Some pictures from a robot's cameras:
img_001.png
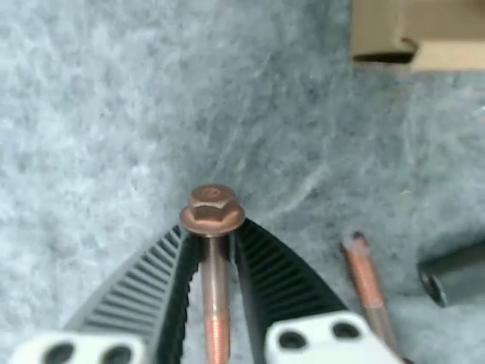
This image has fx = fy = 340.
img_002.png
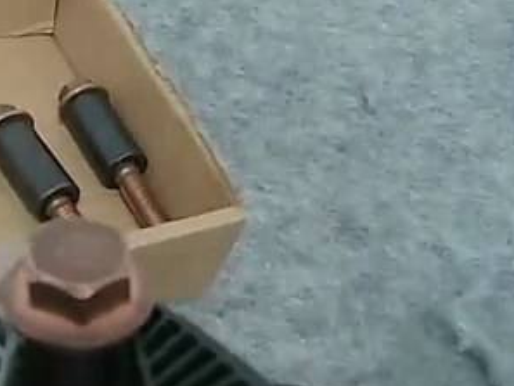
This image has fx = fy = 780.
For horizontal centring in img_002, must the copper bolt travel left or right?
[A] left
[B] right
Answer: B
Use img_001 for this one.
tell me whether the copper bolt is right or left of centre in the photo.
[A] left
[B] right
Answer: B
